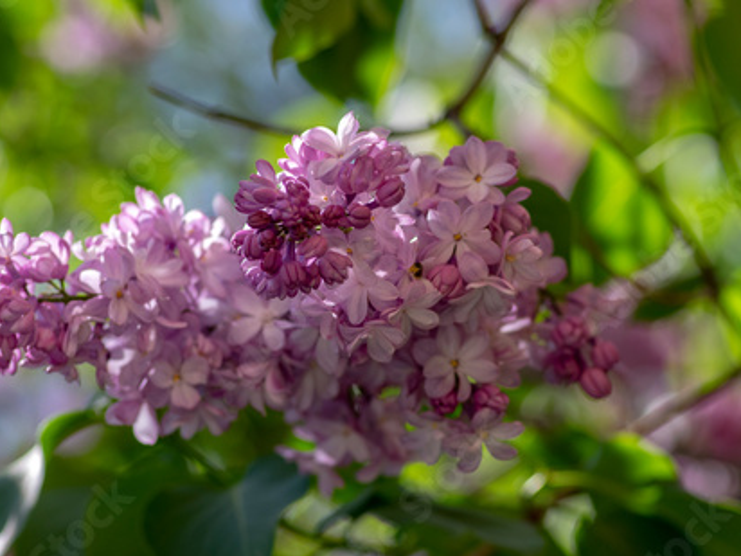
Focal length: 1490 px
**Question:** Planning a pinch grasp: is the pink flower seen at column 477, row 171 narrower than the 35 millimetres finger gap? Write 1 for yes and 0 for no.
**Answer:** 1

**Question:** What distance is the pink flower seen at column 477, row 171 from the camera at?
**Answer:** 322 millimetres

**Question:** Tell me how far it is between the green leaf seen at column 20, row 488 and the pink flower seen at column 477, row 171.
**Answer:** 149 millimetres

